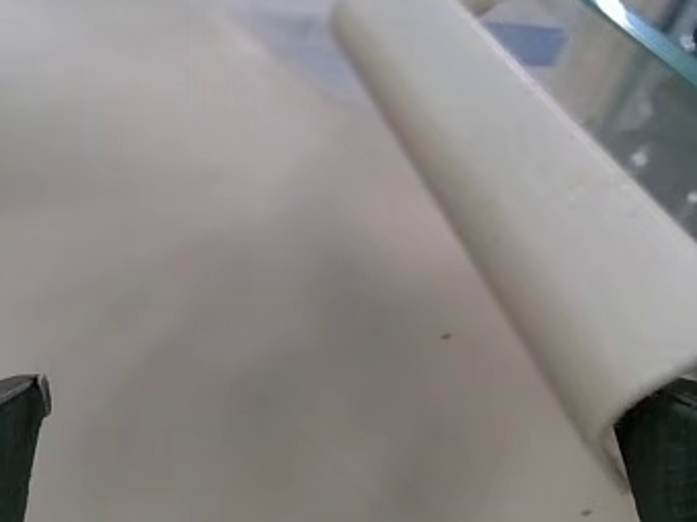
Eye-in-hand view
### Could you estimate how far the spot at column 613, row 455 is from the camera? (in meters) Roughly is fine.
0.10

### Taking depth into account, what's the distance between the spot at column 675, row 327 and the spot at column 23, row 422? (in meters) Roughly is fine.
0.08

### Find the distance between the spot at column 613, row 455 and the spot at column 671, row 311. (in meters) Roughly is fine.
0.02

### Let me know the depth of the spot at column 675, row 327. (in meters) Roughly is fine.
0.10

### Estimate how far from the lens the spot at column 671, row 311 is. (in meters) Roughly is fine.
0.10

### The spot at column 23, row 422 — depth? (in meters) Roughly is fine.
0.09

